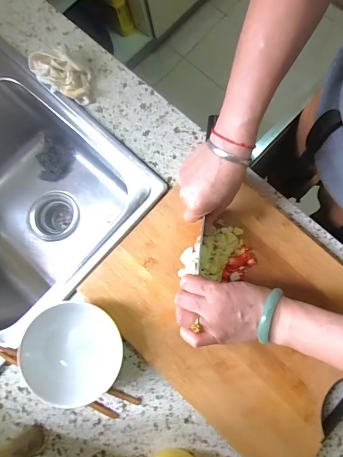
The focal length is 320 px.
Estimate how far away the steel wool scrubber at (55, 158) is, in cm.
73.9
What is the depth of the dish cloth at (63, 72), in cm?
54.2
